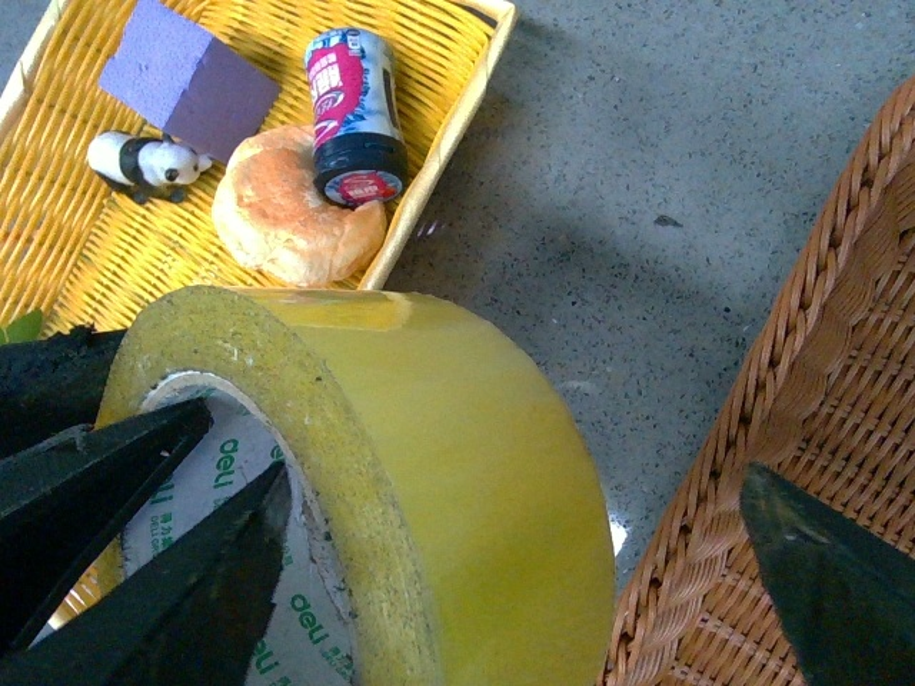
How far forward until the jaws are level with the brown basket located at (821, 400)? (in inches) 4.7
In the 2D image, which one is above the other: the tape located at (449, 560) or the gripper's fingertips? the gripper's fingertips
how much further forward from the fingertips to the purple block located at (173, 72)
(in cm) 26.0
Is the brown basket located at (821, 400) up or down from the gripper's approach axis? down
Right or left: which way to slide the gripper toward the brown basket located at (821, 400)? right
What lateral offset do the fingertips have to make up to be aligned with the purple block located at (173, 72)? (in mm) 161 to the left
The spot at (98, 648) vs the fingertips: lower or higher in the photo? lower
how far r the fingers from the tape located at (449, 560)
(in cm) 2.5
